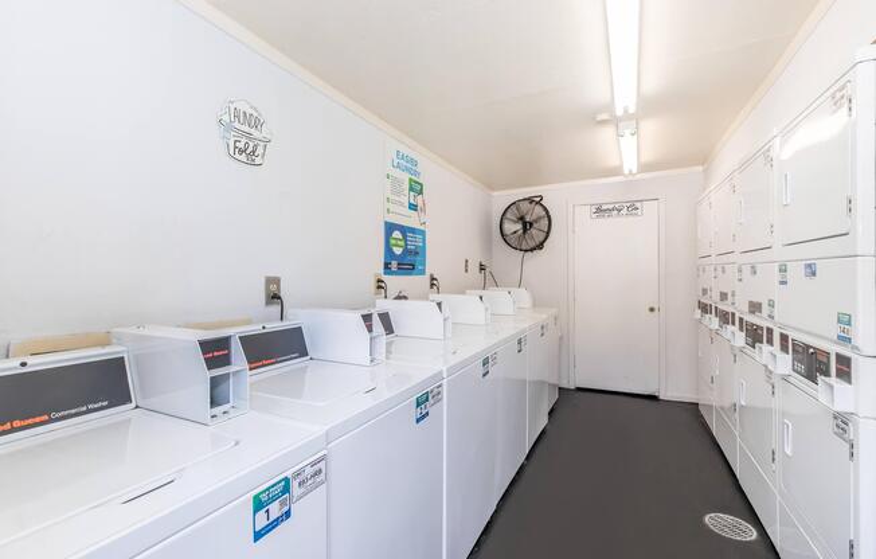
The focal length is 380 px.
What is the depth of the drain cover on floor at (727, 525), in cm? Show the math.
Edges: (702, 518), (757, 536)
True size ~ 31.3 cm
Size in the image = sqrt((757 - 702)**2 + (536 - 518)**2) = 58 px
Depth = focal length * true size / size in the image = 380 * 31.3 / 58 = 205.1 cm
